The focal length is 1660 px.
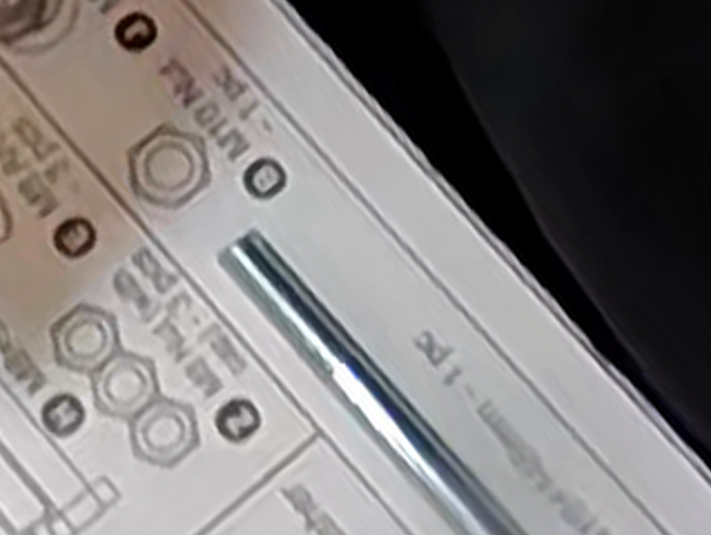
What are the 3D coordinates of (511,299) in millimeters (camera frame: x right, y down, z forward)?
(33, 7, 353)

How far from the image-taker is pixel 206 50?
1.195 feet

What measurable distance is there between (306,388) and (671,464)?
77 mm

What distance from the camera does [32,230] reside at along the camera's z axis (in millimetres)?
355

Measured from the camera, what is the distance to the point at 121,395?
346mm

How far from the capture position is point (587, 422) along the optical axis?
0.346m

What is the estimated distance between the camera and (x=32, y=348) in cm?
34.9

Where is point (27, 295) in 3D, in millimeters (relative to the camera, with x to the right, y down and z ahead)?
(-69, 6, 352)

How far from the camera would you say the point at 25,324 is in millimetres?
350

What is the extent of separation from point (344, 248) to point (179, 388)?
0.151 feet

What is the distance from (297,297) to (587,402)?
65mm

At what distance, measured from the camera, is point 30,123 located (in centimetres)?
36.0

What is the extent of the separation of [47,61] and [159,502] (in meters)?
0.099

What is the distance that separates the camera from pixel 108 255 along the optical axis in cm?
35.3

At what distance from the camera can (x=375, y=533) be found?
338 millimetres

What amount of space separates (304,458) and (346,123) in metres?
0.074

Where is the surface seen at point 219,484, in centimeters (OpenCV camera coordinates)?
(-2.8, 4.5, 34.2)
